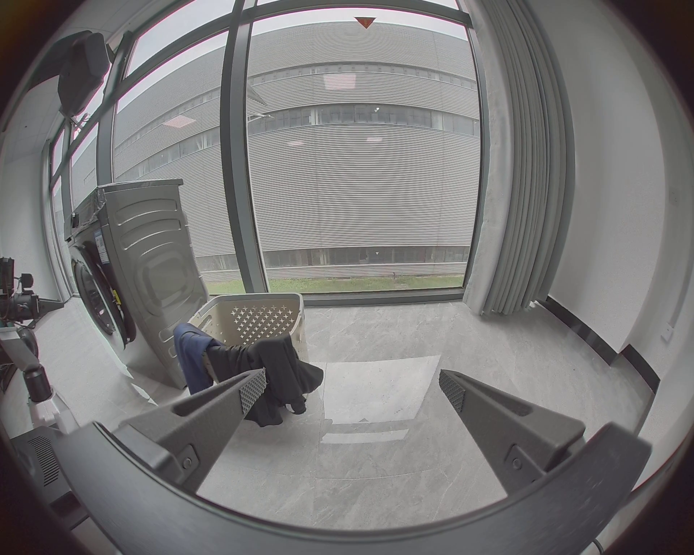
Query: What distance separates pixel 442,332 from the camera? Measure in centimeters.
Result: About 92.4 centimetres.
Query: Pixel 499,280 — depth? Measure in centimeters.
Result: About 89.3 centimetres.
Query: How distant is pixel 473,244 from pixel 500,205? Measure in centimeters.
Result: About 40.3 centimetres.
